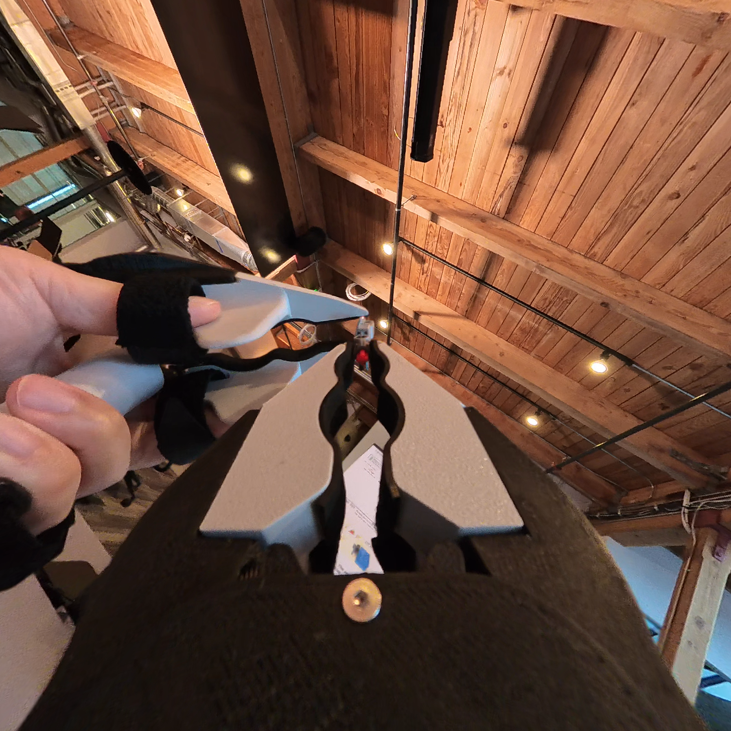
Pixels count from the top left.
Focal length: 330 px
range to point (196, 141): 4.81 meters
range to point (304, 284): 4.48 meters
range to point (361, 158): 3.04 meters
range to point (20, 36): 4.22 meters
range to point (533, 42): 1.81 meters
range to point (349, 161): 3.01 meters
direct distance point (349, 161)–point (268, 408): 3.46 meters
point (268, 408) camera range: 0.09 meters
